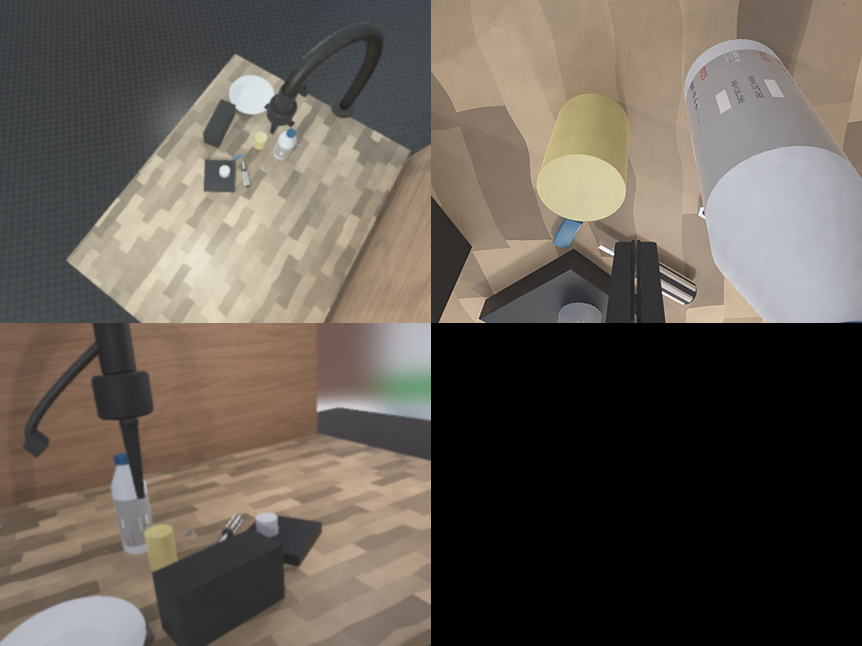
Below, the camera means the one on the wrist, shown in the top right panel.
The plug sits 0.16 m from the gripper's fingertips.
To grasp the screwdriver, the jaws have to slide right.
With respect to the gripper tips, the lateral displacement of the box at <551, 292> is 0.07 m to the left.
The Euclidean distance from the gripper fingertips to the cylinder is 0.06 m.
